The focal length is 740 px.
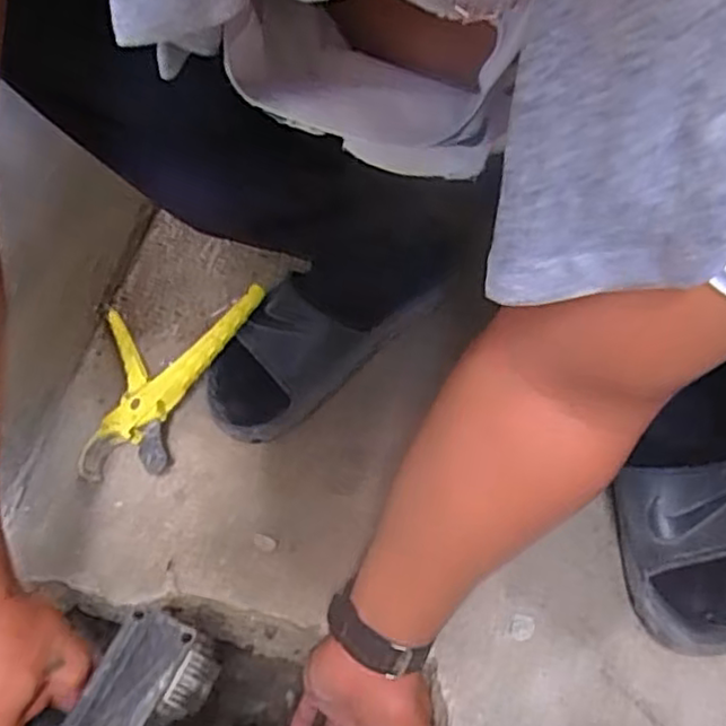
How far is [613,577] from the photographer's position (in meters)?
0.54

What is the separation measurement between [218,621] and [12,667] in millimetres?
185

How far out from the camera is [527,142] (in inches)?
9.67

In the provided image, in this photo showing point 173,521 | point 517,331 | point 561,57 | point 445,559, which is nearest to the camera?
point 561,57

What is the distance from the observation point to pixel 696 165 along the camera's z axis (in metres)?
0.20

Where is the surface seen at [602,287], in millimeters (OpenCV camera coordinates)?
(88, -28, 270)

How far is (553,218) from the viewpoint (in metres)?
0.26

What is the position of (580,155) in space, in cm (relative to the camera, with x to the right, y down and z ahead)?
(6.8, -6.5, 23.1)

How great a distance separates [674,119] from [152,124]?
44.3 cm

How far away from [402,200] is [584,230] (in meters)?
0.43

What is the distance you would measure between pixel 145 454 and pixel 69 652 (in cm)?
18.7

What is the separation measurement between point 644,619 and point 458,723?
14.9cm

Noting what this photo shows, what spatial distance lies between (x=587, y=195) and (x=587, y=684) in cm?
38.8

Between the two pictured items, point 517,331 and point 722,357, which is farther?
point 517,331

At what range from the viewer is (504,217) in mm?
276

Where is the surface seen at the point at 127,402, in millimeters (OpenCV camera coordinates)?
(-195, 33, 625)

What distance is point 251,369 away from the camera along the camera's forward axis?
2.071 ft

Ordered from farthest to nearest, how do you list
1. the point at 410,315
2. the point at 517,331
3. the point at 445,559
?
the point at 410,315 → the point at 445,559 → the point at 517,331

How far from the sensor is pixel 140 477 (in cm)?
62.0

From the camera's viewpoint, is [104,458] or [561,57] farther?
[104,458]

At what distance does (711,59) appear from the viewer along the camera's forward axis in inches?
7.05

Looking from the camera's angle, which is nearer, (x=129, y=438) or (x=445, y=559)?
(x=445, y=559)

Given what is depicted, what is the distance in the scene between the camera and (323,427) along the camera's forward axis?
633mm
